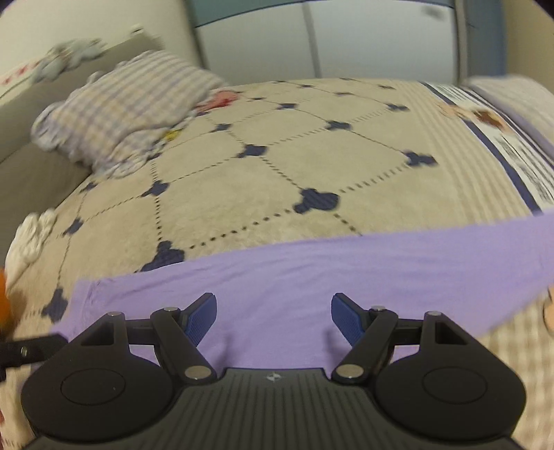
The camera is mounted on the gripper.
How far away does point <197, 127> sit from the point where this was shot?
a) 142.1 centimeters
b) 71.6 centimeters
c) 200.3 centimeters
d) 100.9 centimeters
=> b
Does the camera see point <359, 278> from a shorter distance than point <103, 45>?
a) No
b) Yes
=> b
distance from camera to point <406, 162>?
a) 37.4 centimeters
b) 22.2 centimeters
c) 13.2 centimeters
=> a
What's the depth of point <350, 317> in this frame?
a) 6.1 centimeters
b) 11.0 centimeters
c) 19.8 centimeters
d) 35.7 centimeters
=> b
From the camera, how far is point <263, 169>?
a) 146.1 centimeters
b) 42.9 centimeters
c) 23.3 centimeters
d) 79.2 centimeters
=> b
From point <359, 278>, how far is point <103, 45>?
a) 56.6 centimeters
b) 120.8 centimeters
c) 257.9 centimeters
d) 550.5 centimeters
=> b
Compute the depth of point <99, 81> in camera coordinates.
a) 260.5 centimeters
b) 123.9 centimeters
c) 58.9 centimeters
d) 28.0 centimeters
=> c
Taking depth into account, what's the distance between point <99, 81> and point <263, 169>?
a) 70.1 centimeters
b) 142.2 centimeters
=> a
